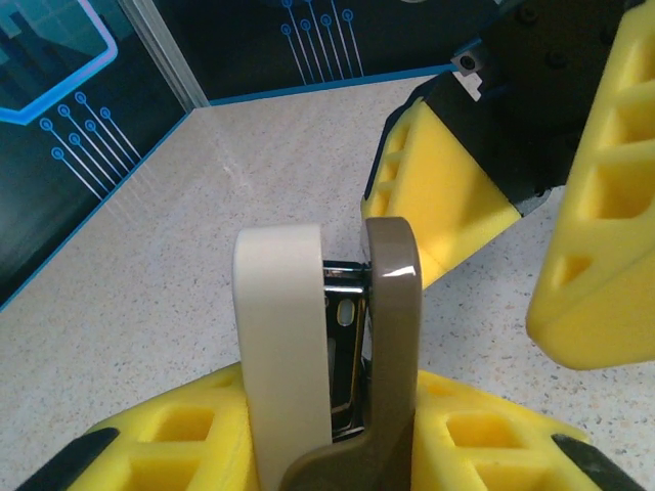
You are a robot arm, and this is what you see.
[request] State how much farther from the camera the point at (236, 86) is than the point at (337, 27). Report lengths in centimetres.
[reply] 15 cm.
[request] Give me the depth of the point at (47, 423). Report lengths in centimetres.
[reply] 36 cm.
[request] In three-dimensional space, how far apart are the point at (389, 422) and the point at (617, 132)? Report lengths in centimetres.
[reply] 6 cm.
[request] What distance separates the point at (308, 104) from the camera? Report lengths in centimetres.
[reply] 64 cm.
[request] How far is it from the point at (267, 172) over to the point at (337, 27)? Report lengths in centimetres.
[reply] 27 cm.
